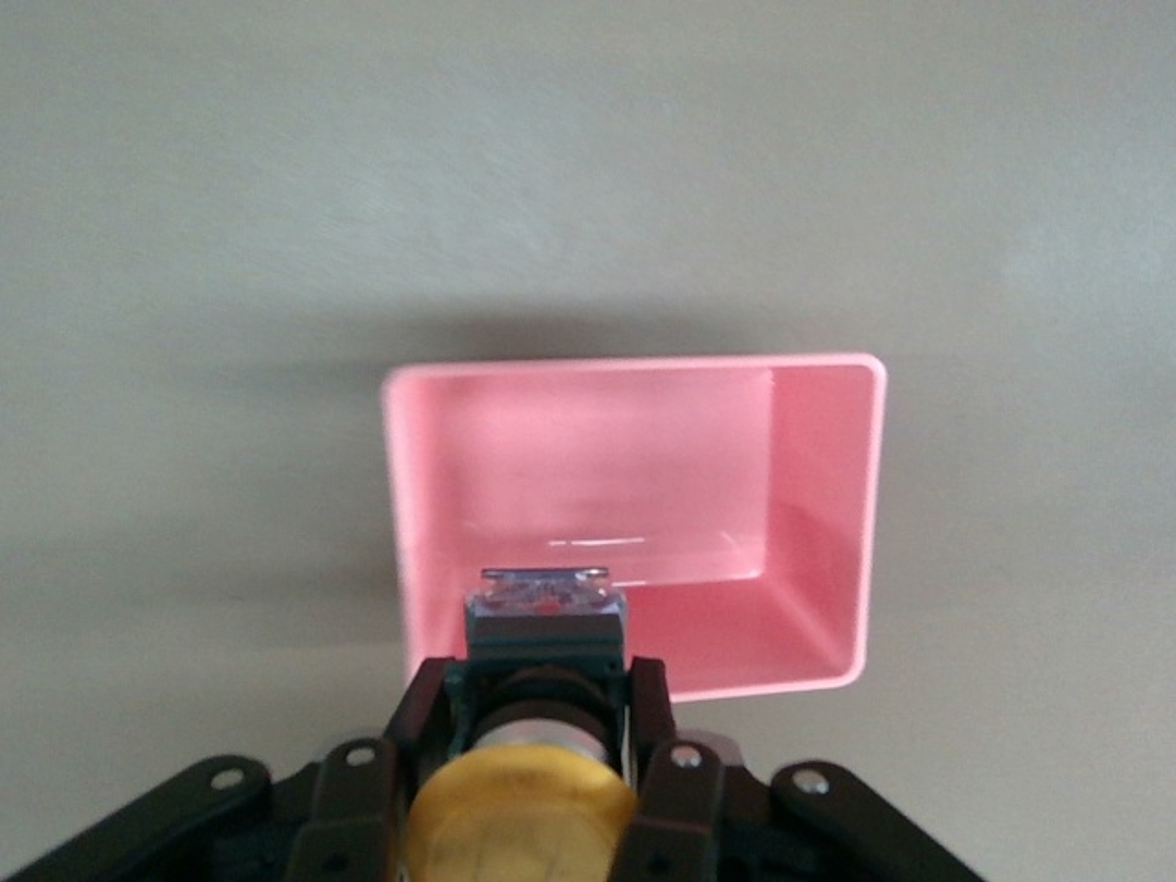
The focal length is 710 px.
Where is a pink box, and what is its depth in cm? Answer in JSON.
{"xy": [712, 478], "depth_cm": 28.5}
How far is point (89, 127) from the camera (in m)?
0.231
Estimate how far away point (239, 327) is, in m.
0.250
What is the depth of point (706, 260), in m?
0.267
